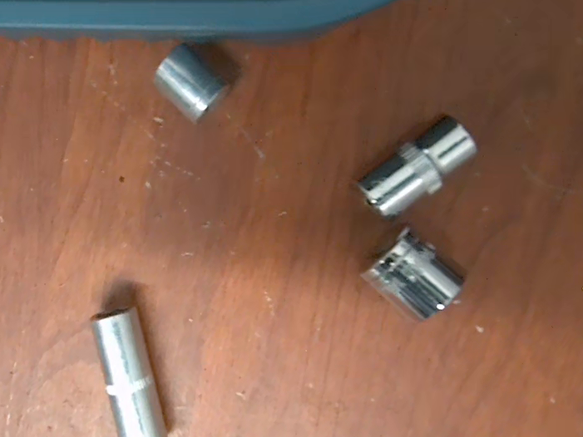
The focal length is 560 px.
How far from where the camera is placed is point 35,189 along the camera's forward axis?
18.7cm

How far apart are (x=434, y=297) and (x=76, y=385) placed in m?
0.119

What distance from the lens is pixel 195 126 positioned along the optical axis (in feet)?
0.617

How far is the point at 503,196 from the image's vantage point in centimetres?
19.3

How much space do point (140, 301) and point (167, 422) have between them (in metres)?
0.041

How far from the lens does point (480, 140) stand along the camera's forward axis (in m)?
0.192

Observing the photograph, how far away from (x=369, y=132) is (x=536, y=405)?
0.091 m

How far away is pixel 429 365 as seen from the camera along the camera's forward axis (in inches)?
7.65

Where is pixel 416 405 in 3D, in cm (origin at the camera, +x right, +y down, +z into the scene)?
(3.6, 5.6, 19.5)

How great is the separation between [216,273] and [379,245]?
0.051m

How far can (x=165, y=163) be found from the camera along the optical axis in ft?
0.617

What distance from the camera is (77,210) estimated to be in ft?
0.615

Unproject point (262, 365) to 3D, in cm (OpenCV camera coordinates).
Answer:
(-1.0, 4.6, 19.2)

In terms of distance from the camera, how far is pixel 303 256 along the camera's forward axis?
0.191 metres

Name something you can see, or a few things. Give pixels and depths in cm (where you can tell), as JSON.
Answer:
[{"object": "teal storage box", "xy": [15, 8]}, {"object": "long socket", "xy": [129, 387], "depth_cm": 17.6}]
